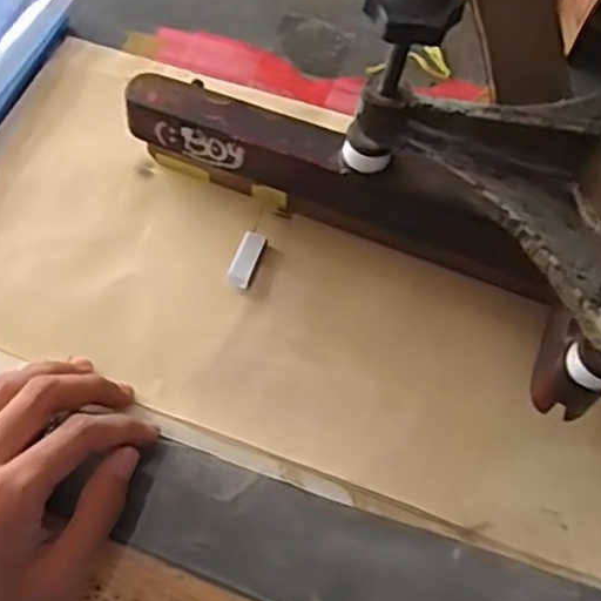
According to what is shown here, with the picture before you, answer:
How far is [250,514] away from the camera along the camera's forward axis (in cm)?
35.3

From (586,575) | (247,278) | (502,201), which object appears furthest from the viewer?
(247,278)

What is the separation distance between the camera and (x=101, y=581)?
341mm

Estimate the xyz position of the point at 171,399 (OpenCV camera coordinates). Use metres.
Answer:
(-0.063, 0.049, 0.377)

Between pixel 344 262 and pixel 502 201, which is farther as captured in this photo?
pixel 344 262

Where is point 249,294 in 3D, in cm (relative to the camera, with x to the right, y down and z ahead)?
(-2.7, -0.3, 40.4)

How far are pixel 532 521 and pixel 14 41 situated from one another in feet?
1.267

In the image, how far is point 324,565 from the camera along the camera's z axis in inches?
13.63

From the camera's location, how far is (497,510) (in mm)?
369

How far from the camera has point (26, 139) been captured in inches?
17.23

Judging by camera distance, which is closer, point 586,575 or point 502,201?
point 502,201

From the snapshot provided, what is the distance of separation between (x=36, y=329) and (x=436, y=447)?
0.675 ft

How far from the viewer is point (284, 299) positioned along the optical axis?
0.408 metres

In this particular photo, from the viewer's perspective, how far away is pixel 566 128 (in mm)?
314

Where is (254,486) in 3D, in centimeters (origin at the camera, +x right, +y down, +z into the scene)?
(-2.2, 8.6, 35.8)

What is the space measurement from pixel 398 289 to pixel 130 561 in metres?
0.194

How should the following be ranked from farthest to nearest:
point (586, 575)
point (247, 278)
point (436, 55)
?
point (436, 55)
point (247, 278)
point (586, 575)

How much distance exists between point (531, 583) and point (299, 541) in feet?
0.342

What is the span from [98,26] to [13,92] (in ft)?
0.246

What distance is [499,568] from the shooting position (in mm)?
358

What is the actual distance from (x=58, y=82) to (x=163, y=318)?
175mm

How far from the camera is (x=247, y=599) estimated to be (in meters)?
0.342

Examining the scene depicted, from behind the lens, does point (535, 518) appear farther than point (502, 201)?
Yes
